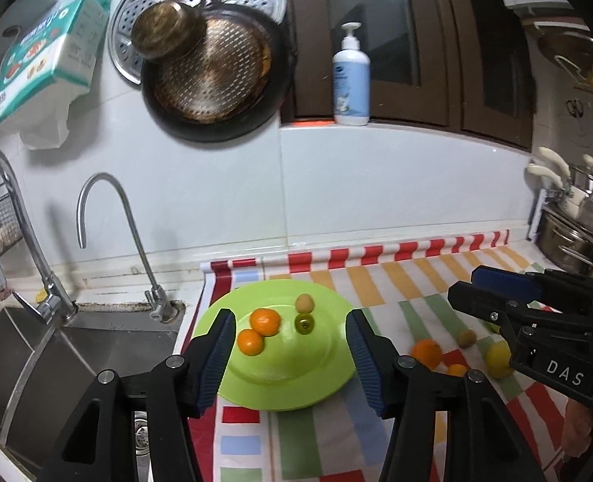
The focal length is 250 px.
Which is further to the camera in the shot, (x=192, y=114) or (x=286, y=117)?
(x=286, y=117)

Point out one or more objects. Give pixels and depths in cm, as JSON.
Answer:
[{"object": "green plate", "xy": [313, 384], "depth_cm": 23.4}]

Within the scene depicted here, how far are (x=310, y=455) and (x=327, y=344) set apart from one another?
0.144 metres

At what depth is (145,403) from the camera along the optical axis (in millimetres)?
58

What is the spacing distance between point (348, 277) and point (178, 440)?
39.8 centimetres

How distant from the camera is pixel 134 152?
1.070 feet

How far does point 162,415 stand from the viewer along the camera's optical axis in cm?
4.8

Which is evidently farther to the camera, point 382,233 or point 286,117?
point 382,233

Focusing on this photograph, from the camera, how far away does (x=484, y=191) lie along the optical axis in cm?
43.7

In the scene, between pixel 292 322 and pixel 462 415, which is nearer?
pixel 462 415

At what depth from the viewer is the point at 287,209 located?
1.351ft

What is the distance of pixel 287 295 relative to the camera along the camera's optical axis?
0.370 meters

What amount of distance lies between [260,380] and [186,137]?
0.343 meters

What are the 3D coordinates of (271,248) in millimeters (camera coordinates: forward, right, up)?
(438, -44, -13)

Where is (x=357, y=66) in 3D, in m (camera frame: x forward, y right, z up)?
(0.313, 0.097, 0.276)

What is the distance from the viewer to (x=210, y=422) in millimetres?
198

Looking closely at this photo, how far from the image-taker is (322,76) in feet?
1.218

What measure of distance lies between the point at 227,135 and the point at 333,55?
0.248 metres
